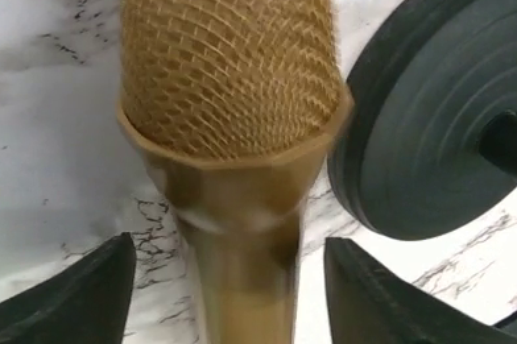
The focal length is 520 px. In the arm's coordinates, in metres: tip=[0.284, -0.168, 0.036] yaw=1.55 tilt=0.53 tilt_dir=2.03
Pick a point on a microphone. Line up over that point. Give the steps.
Microphone: at (235, 104)
Going straight down, the gripper lands at: (233, 249)
Offset right in the picture ≈ -0.010 m
Offset up in the picture ≈ 0.061 m
Picture right, in the arm's axes = (cos(yaw), sin(yaw)) = (cos(1.55), sin(1.55)) = (0.021, 1.000)
Picture up, in the arm's axes = (-sin(yaw), cos(yaw)) = (-1.000, 0.021)
Move = offset right · picture right + offset up · picture up = -0.010 · (0.021, 1.000) + 0.061 · (-1.000, 0.021) = (-0.061, -0.009) m
Goal = tip + move = (0.284, -0.168) + (-0.061, -0.009) = (0.223, -0.177) m
Length of the move = √((-0.061)² + (-0.009)²) = 0.062 m
Lined up already (within 0.02 m)? 0.062 ≥ 0.02, so no
